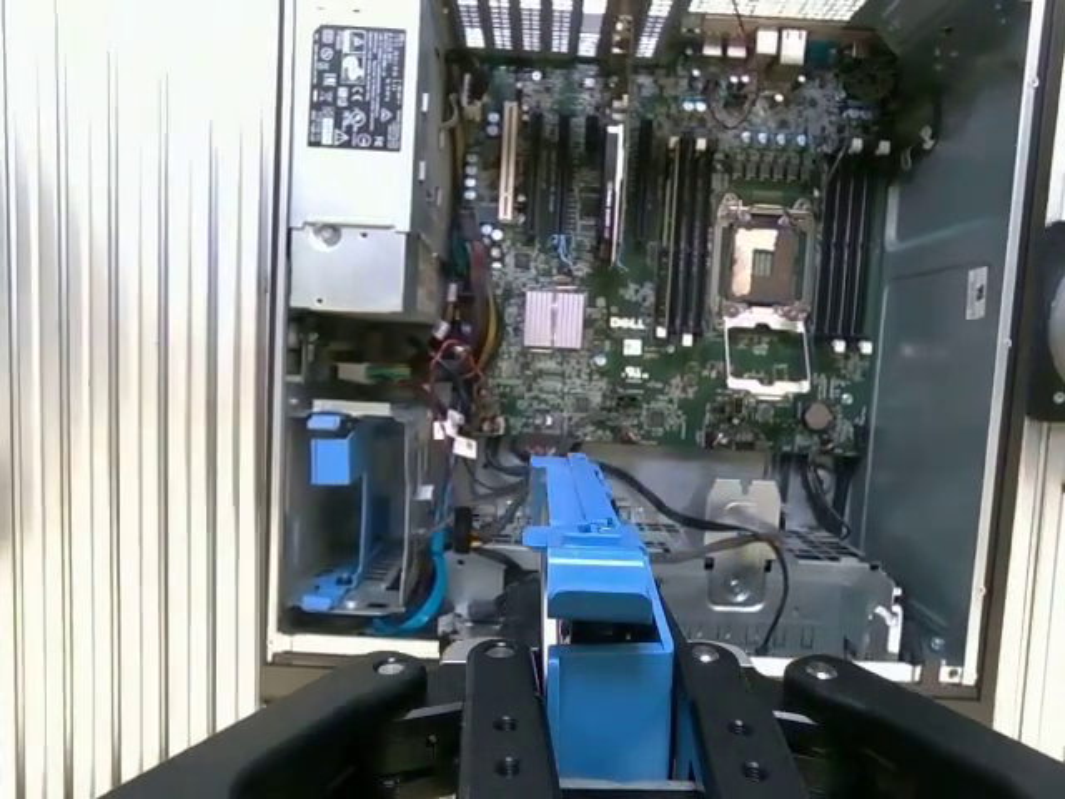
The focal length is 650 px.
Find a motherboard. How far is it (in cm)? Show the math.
Pixel: (683, 200)
Edge pixels: (658, 443), (678, 64)
Span in pixels = √((678 − 658)² + (443 − 64)²) = 380 px
Actual span ≈ 28.4 cm
Distance from the camera = focal length × actual span ÷ span in pixels = 650 × 28.4 ÷ 380 = 48.6 cm
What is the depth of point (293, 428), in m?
0.372
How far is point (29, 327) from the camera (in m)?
0.525
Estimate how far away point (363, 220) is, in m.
0.349
